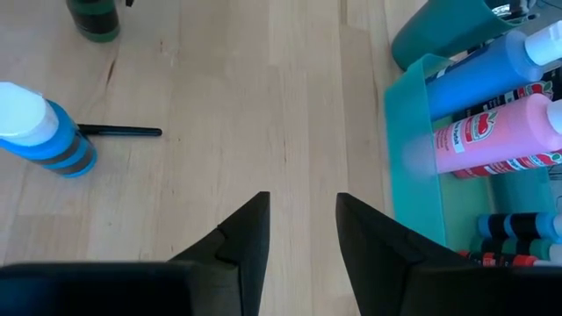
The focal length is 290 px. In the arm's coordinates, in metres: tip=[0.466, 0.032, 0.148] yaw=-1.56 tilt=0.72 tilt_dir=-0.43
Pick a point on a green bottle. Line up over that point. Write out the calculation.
Green bottle: pixel (94, 12)
Where the gripper would land: (229, 223)
Offset right in the picture ≈ -0.119 m
Offset up in the picture ≈ 0.154 m
Picture right, in the arm's axes = (cos(yaw), sin(yaw)) = (cos(-1.56), sin(-1.56)) = (0.011, -1.000)
Picture up, in the arm's axes = (-sin(yaw), cos(yaw)) = (1.000, 0.011)
Move = offset right * picture right + offset up * picture up = -0.119 * (0.011, -1.000) + 0.154 * (1.000, 0.011) = (0.153, 0.121) m
Target = tip + move = (0.466, 0.032) + (0.153, 0.121) = (0.619, 0.153) m
Distance to move = sqrt(0.153^2 + 0.121^2) = 0.195 m
Lined up before moving (within 0.02 m)? 0.195 >= 0.02, so no
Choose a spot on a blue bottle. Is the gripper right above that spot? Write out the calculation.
Blue bottle: pixel (502, 67)
Where the gripper would land: (229, 223)
Offset right in the picture ≈ 0.204 m
Offset up in the picture ≈ 0.128 m
Picture right, in the arm's axes = (cos(yaw), sin(yaw)) = (cos(-1.56), sin(-1.56)) = (0.011, -1.000)
Picture up, in the arm's axes = (-sin(yaw), cos(yaw)) = (1.000, 0.011)
Move = offset right * picture right + offset up * picture up = 0.204 * (0.011, -1.000) + 0.128 * (1.000, 0.011) = (0.130, -0.203) m
Target = tip + move = (0.466, 0.032) + (0.130, -0.203) = (0.596, -0.171) m
Distance to move = sqrt(0.130^2 + (-0.203)^2) = 0.241 m
Lined up (within 0.02 m)? 0.241 >= 0.02, so no
